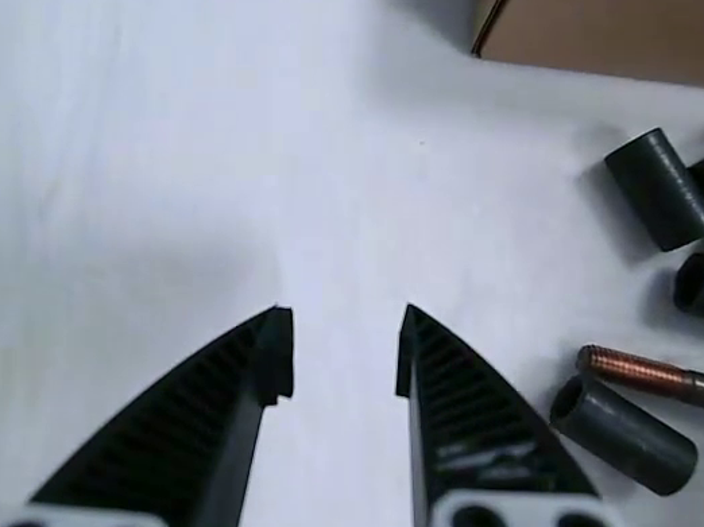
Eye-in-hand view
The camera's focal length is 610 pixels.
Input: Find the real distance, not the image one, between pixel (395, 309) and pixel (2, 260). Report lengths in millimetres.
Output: 121 mm
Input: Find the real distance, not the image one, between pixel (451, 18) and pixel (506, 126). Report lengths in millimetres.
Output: 43 mm
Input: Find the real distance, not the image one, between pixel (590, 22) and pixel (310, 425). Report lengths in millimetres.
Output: 141 mm
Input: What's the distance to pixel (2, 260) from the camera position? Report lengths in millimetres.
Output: 181 mm
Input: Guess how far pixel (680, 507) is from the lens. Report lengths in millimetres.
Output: 185 mm
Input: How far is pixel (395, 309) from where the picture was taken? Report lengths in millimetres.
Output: 189 mm
